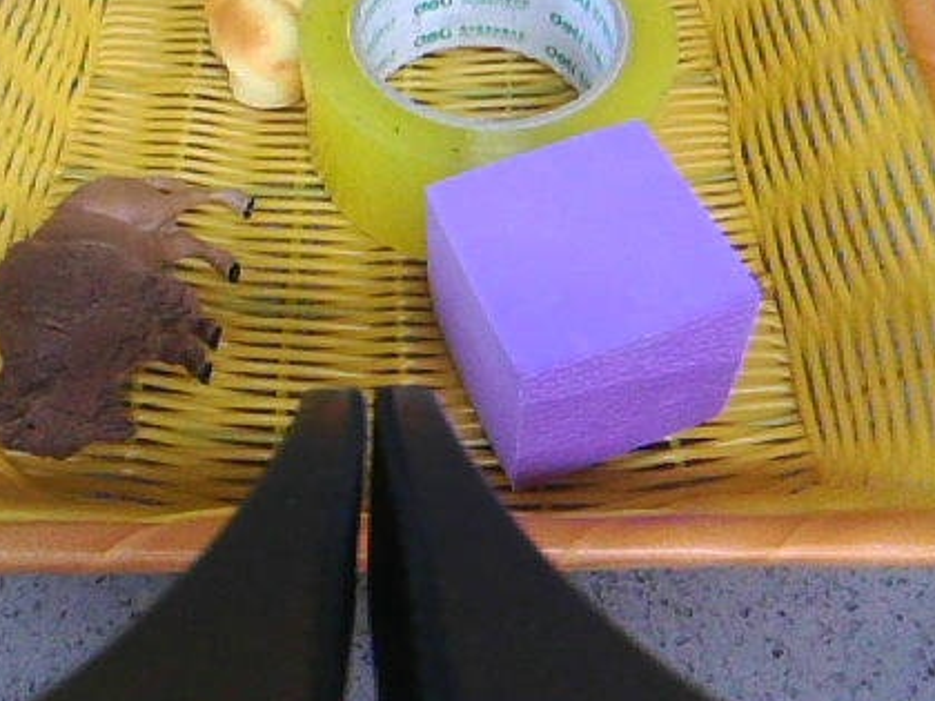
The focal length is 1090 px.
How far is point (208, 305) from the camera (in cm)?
31.4
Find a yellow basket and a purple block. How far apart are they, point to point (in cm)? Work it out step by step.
Yellow basket: at (904, 412), depth ≈ 26.5 cm
Purple block: at (593, 301), depth ≈ 24.6 cm
Gap across the image ≈ 8.3 cm
Depth gap = 26.5 − 24.6 = 1.9 cm
Total distance = √(gap across the image² + depth gap²) = √(8.3² + 1.9²) = 8.5 cm
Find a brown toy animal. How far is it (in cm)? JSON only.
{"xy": [85, 303], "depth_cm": 27.7}
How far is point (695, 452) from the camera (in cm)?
28.5
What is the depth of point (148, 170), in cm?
34.4
